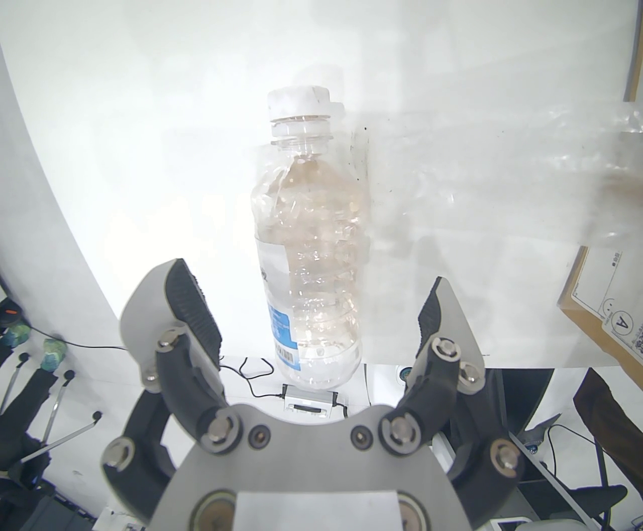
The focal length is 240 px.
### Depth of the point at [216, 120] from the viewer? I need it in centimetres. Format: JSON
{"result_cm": 14.8}

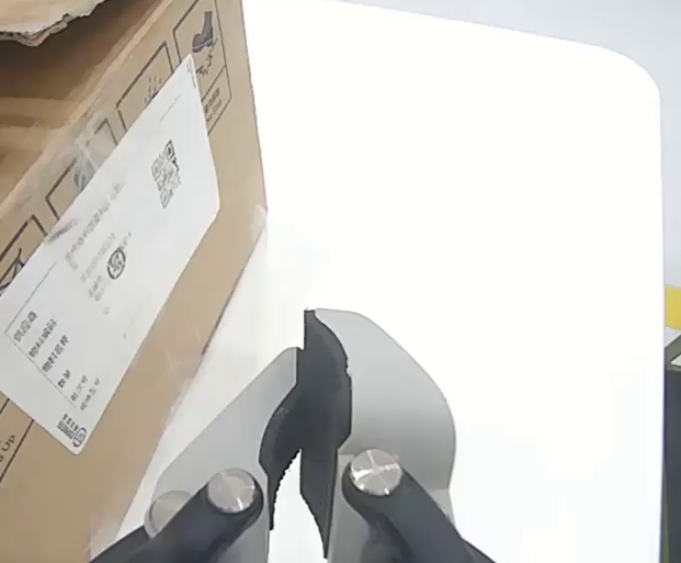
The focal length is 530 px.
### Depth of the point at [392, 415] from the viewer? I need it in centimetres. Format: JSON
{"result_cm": 9.5}

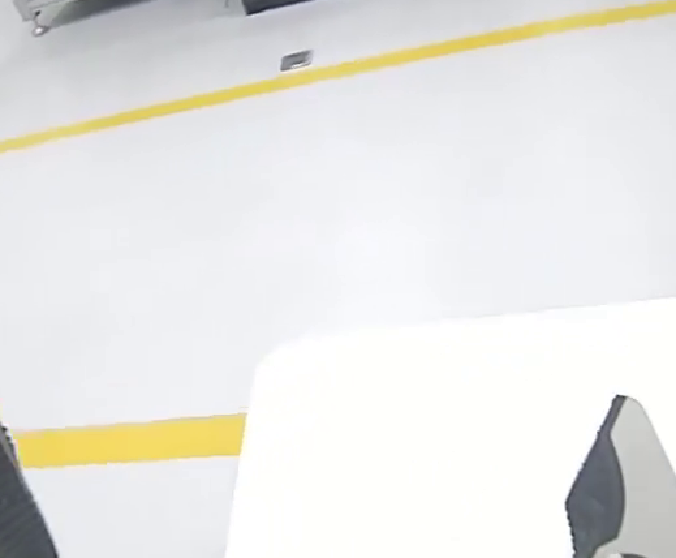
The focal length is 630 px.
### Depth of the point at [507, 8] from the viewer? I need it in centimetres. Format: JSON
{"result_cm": 227.2}

